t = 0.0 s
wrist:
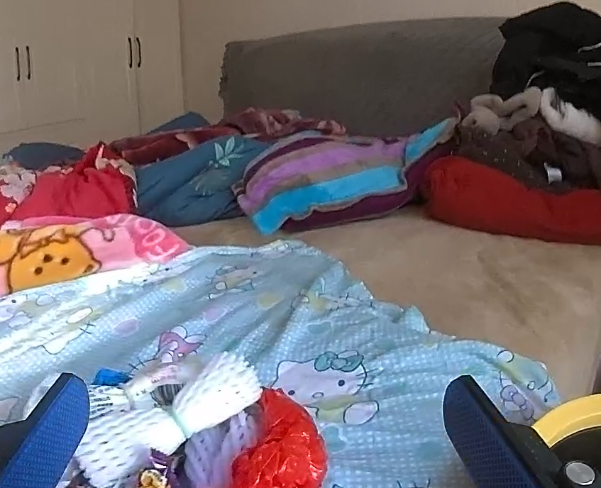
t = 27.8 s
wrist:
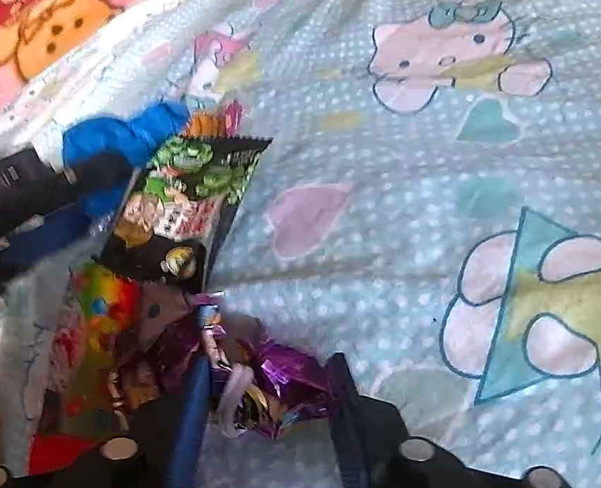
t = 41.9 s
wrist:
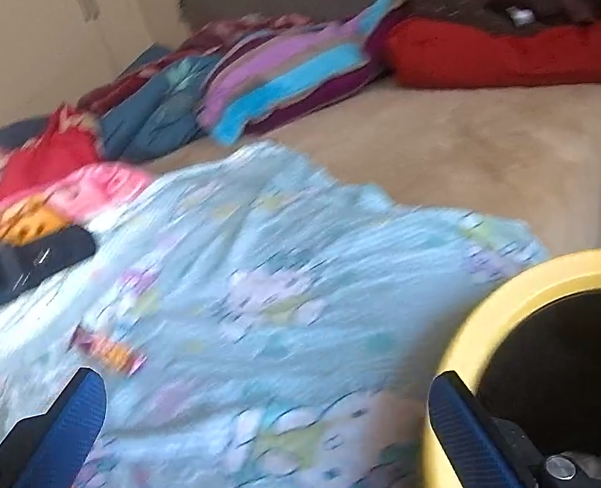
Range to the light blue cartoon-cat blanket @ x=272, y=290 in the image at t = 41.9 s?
0.4 meters.
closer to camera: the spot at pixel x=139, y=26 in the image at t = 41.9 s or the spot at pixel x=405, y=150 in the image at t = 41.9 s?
The spot at pixel x=405, y=150 in the image at t = 41.9 s.
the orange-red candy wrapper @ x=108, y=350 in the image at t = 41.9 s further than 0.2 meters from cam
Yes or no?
Yes.
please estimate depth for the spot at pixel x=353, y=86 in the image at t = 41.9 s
0.9 meters.
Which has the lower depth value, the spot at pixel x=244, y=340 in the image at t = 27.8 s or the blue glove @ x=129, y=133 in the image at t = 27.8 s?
The spot at pixel x=244, y=340 in the image at t = 27.8 s.
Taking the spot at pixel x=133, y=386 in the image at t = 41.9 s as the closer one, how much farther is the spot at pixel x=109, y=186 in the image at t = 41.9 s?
0.4 meters.
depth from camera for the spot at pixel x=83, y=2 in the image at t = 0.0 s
2.3 meters.
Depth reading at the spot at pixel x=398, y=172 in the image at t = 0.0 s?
1.0 meters.
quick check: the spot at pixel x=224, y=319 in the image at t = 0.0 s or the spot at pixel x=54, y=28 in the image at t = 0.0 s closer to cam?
The spot at pixel x=224, y=319 in the image at t = 0.0 s.
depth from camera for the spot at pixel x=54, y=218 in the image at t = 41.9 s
0.6 meters.
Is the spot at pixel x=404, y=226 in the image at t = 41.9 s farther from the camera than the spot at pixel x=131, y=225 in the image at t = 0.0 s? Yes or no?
No.
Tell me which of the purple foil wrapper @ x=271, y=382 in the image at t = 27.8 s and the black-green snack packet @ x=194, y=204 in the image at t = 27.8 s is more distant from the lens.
The black-green snack packet.
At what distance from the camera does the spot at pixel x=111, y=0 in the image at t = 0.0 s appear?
2.5 meters.
